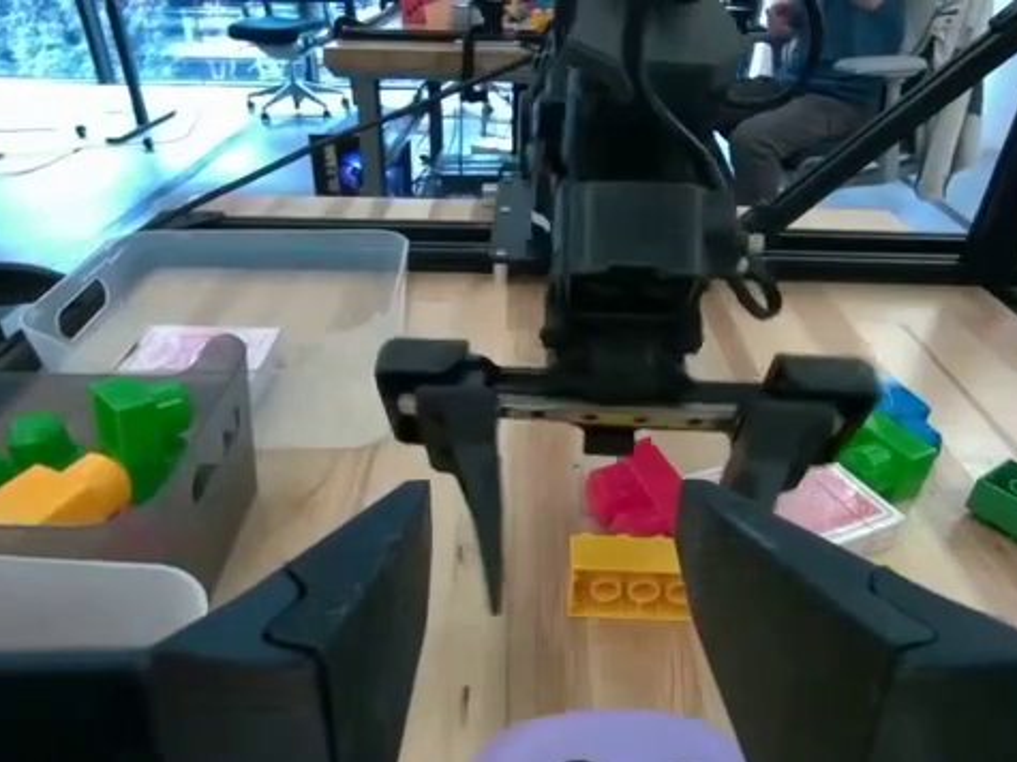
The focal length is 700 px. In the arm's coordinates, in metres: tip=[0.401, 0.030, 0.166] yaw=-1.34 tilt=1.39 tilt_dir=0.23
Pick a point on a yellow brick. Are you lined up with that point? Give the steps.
Yellow brick: at (628, 587)
Going straight down, the gripper lands: below the picture
Error right in the picture: about 0.042 m
Error up in the picture: about 0.127 m
Picture right, in the arm's axes = (cos(yaw), sin(yaw)) = (cos(-1.34), sin(-1.34)) = (0.229, -0.973)
Picture up, in the arm's axes = (-sin(yaw), cos(yaw)) = (0.973, 0.229)
Move = error right * picture right + error up * picture up = 0.042 * (0.229, -0.973) + 0.127 * (0.973, 0.229) = (0.133, -0.012) m
Target = tip + move = (0.401, 0.030) + (0.133, -0.012) = (0.534, 0.018) m
Length of the move = sqrt(0.133^2 + (-0.012)^2) = 0.134 m
Lined up (within 0.02 m)? 0.134 >= 0.02, so no
